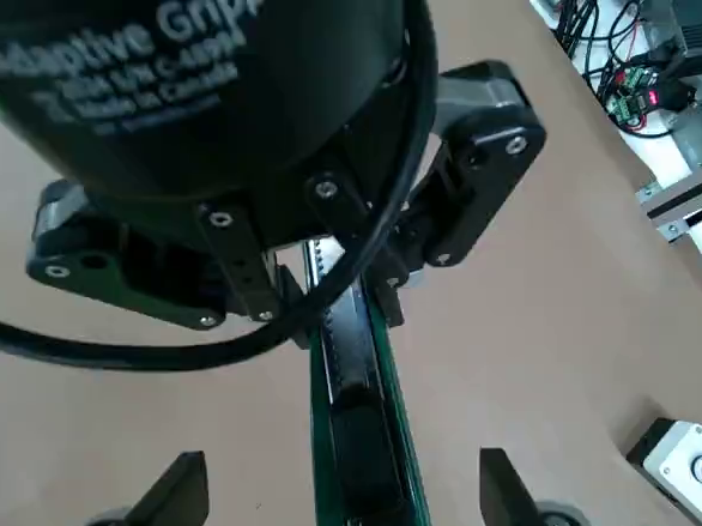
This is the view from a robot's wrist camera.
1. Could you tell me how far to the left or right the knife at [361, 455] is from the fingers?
Right 5 mm
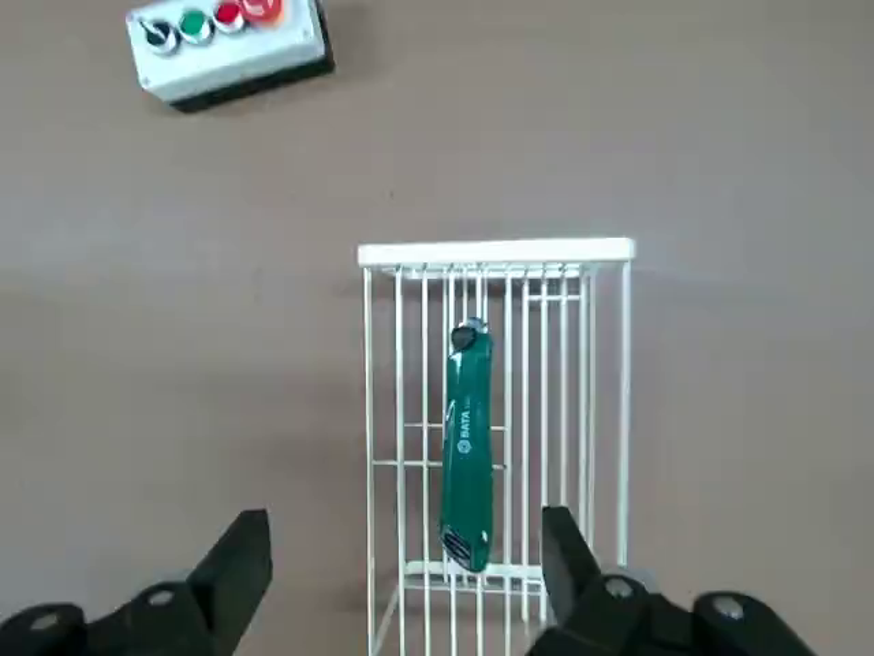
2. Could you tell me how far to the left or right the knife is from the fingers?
Right 27 mm
